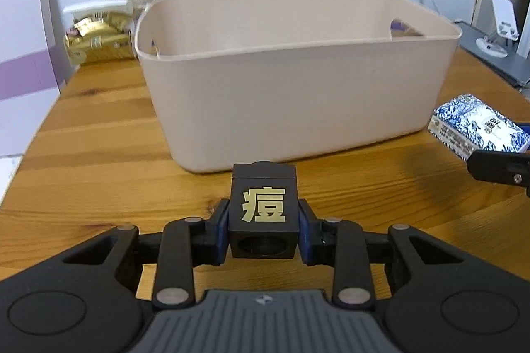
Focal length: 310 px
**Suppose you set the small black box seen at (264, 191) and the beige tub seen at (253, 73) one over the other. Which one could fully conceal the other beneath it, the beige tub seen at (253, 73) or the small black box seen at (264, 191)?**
the beige tub

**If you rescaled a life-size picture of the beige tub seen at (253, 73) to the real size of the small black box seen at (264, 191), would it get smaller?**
yes

